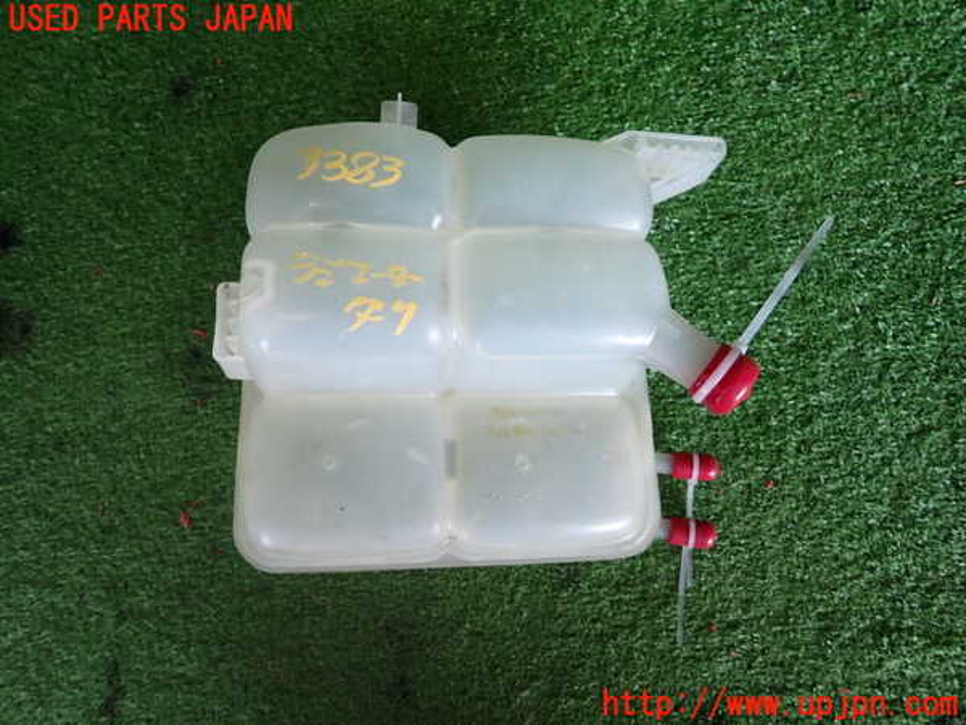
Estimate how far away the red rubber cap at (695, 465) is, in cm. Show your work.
Edge pixels: (670, 466), (720, 469)
Real span ≈ 2.7 cm
Span in the image = √((720 - 670)² + (469 - 466)²) = 50 px
Focal length ≈ 700 px
Distance from the camera = focal length · real span / span in the image = 700 · 2.7 / 50 = 37.8 cm
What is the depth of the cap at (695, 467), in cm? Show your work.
Edge pixels: (670, 465), (720, 468)
Real span ≈ 2.8 cm
Span in the image = √((720 - 670)² + (468 - 465)²) = 50 px
Distance from the camera = focal length · real span / span in the image = 700 · 2.8 / 50 = 39.2 cm
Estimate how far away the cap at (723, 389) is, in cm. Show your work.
Edge pixels: (749, 355), (707, 410)
Real span ≈ 3.8 cm
Span in the image = √((749 - 707)² + (410 - 355)²) = 69 px
Distance from the camera = focal length · real span / span in the image = 700 · 3.8 / 69 = 38.6 cm
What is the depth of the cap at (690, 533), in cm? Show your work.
Edge pixels: (665, 530), (717, 537)
Real span ≈ 2.8 cm
Span in the image = √((717 - 665)² + (537 - 530)²) = 52 px
Distance from the camera = focal length · real span / span in the image = 700 · 2.8 / 52 = 37.7 cm
